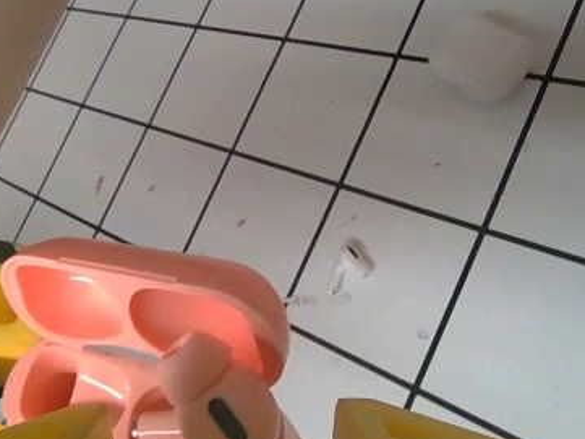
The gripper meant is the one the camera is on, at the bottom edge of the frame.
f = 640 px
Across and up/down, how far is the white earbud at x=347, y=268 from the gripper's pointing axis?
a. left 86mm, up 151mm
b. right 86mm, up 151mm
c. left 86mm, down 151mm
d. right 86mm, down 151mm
d
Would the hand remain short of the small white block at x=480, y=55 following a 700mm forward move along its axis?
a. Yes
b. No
b
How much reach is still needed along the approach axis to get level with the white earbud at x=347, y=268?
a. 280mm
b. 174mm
a
